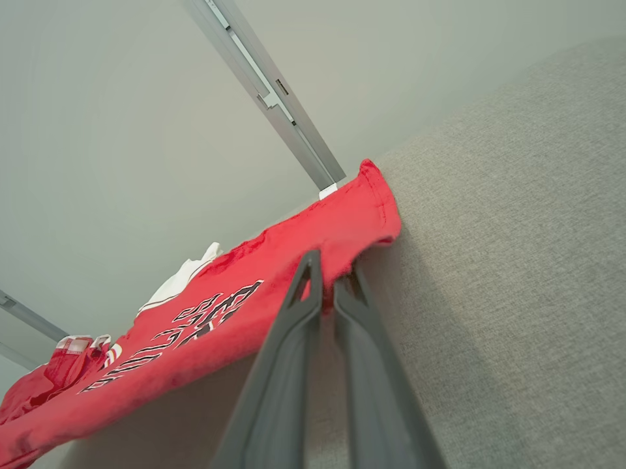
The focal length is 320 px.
[request] Estimate the camera's range to pixel column 223, row 161.
[reply] Roughly 734 millimetres.
[request] Give the depth of pixel column 617, row 294 relative to the camera.
[reply] About 154 millimetres from the camera.
[request] Can you tell how far pixel column 208, row 286 is from the camera?
[reply] It's roughly 402 millimetres from the lens.
[request] Say the depth of pixel column 437, row 124.
[reply] I'd estimate 412 millimetres.
[request] Compute the depth of pixel column 147, row 115 in camera coordinates.
[reply] About 677 millimetres from the camera.
[request] What depth does the camera see pixel column 293, row 361 at?
[reply] The camera is 67 millimetres from pixel column 293, row 361.
[request] Pixel column 171, row 92: more than 2000 millimetres from the lens or not? (Y/N)
[reply] N.
